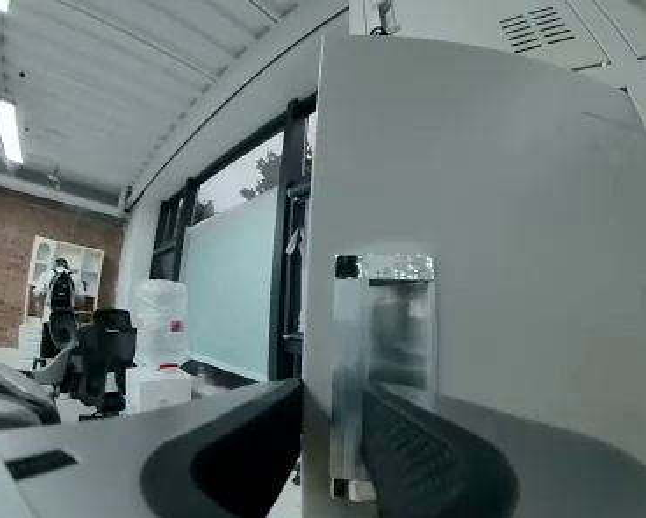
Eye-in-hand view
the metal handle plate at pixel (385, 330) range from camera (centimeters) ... 10.7
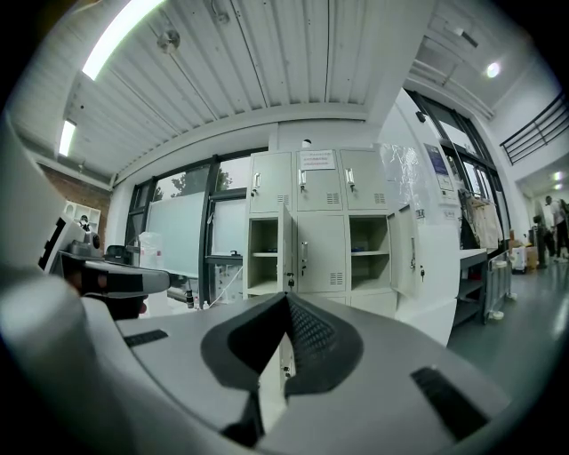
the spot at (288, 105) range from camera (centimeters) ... 134.7
